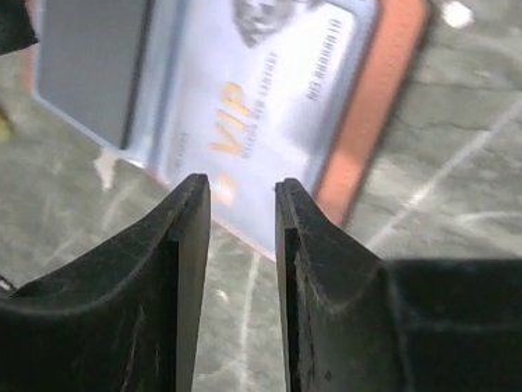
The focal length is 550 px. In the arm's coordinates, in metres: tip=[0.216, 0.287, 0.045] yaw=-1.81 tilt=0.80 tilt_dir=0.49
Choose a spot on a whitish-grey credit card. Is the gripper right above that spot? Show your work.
Whitish-grey credit card: pixel (275, 34)
Going straight down, the gripper lands at: (300, 153)
Gap right in the picture ≈ -0.010 m
Gap up in the picture ≈ 0.036 m
Picture right, in the arm's axes = (cos(yaw), sin(yaw)) = (cos(-1.81), sin(-1.81)) = (-0.237, -0.972)
Picture up, in the arm's axes = (-sin(yaw), cos(yaw)) = (0.972, -0.237)
Move = gap right · picture right + gap up · picture up = -0.010 · (-0.237, -0.972) + 0.036 · (0.972, -0.237) = (0.037, 0.001) m
Goal = tip + move = (0.216, 0.287) + (0.037, 0.001) = (0.253, 0.288) m
Length of the move = √(0.037² + 0.001²) = 0.037 m
Lined up (within 0.02 m)? 0.037 ≥ 0.02, so no
